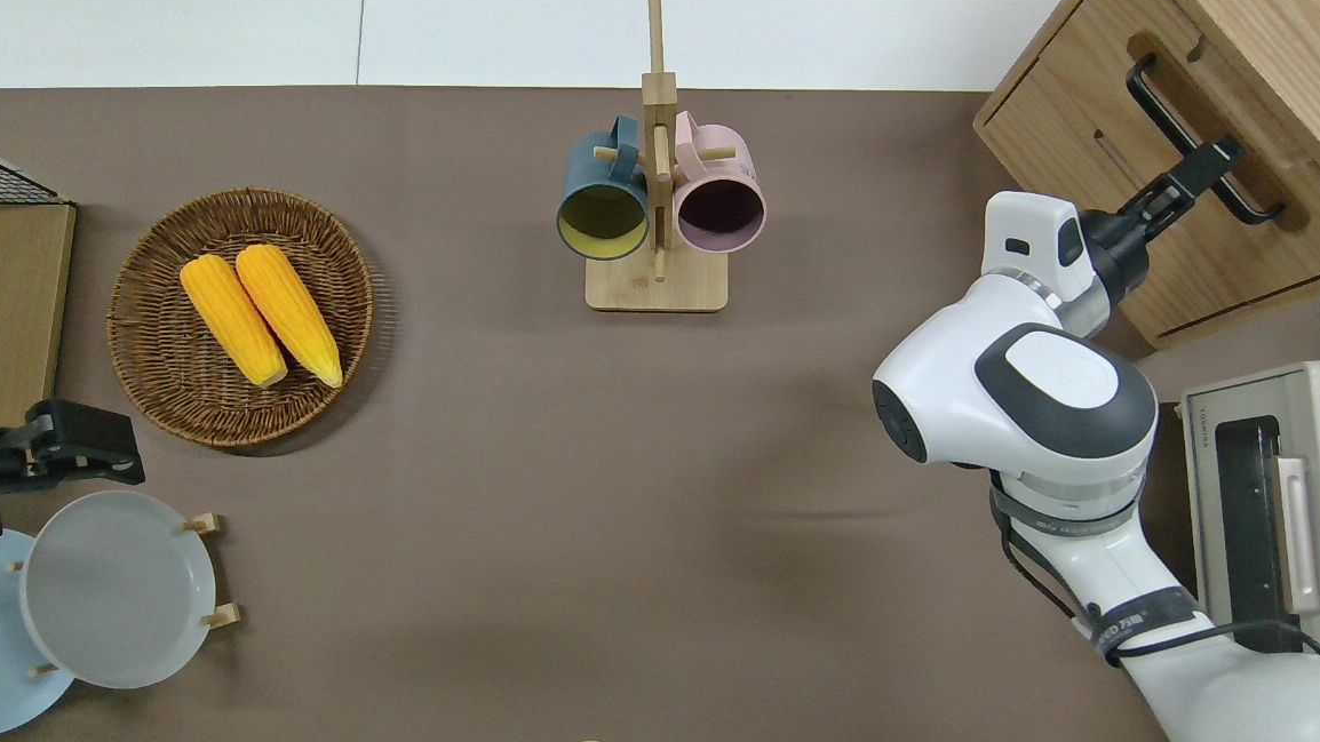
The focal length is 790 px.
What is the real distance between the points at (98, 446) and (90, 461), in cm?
3.5
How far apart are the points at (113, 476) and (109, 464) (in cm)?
1.9
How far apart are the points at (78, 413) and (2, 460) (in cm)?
4.0
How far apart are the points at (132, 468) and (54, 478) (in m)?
0.05
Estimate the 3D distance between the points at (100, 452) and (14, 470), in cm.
3.9
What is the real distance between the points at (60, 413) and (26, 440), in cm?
2.1
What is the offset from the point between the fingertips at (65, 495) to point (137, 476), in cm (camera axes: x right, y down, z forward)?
4.8, -1.3, -0.1
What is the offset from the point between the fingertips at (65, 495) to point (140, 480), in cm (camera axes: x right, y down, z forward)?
4.9, -1.0, -0.1
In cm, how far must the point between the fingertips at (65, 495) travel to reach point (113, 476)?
5.5
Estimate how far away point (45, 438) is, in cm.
42.5
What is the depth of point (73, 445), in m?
0.44
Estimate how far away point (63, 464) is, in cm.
46.1
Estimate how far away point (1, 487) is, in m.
0.43
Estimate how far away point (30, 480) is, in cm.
44.6
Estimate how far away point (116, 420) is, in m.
0.47
